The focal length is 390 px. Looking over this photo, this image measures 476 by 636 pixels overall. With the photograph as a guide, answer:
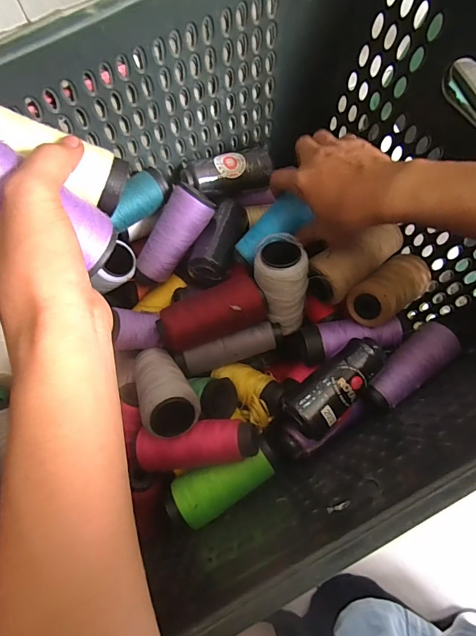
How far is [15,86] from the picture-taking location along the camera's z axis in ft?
0.958

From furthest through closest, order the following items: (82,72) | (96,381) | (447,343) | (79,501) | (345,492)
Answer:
(447,343) → (82,72) → (345,492) → (96,381) → (79,501)

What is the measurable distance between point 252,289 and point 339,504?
0.219 meters

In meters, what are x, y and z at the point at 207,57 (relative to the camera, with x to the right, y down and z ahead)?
(-0.029, -0.244, 0.362)

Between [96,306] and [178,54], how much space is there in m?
0.273

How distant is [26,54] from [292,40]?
24.9 cm

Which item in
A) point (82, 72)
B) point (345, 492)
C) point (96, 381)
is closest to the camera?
point (96, 381)

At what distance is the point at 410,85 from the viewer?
13.98 inches

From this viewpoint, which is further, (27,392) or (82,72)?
(82,72)

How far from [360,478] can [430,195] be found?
0.205 m

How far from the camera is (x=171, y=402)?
0.345 meters

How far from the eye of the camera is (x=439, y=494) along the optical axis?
204 millimetres

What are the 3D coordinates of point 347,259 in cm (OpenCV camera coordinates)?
(11.2, -6.0, 39.8)

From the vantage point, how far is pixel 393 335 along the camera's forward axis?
0.420 metres

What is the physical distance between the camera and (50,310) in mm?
175

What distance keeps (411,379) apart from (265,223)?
21.9 centimetres

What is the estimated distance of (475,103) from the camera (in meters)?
0.320

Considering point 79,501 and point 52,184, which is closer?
point 79,501

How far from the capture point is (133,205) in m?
0.413

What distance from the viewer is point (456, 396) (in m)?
0.317

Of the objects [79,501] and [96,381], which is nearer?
[79,501]

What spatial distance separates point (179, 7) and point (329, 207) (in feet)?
0.658

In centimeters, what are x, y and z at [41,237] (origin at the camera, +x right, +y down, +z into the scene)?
(-9.1, -3.7, 17.9)
